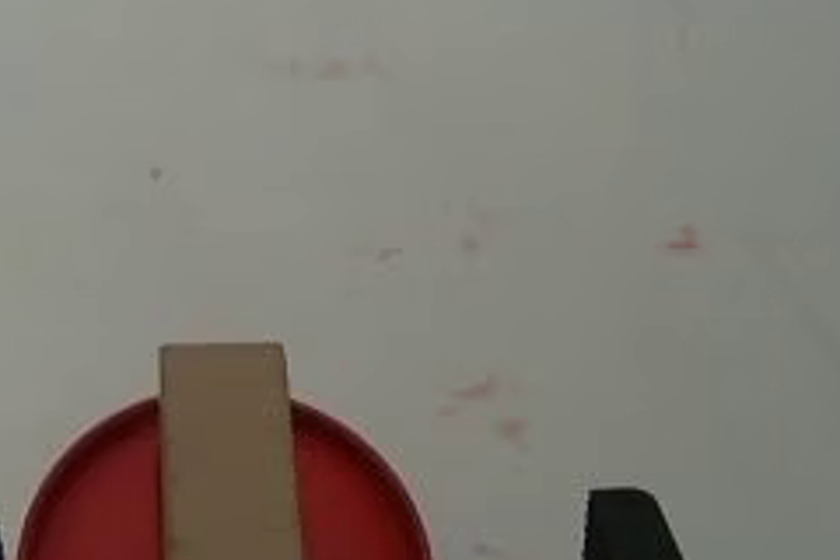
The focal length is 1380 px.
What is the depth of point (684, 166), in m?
0.282
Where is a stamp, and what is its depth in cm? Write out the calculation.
Pixel: (225, 523)
Edge pixels: (162, 538), (299, 533)
Apparent size = √((299 − 162)² + (538 − 533)²) = 137 px
Physical size ≈ 1.8 cm
Distance from the camera = focal length × physical size ÷ apparent size = 1380 × 1.8 ÷ 137 = 18.1 cm
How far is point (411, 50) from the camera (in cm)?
29.8
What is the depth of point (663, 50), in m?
0.303
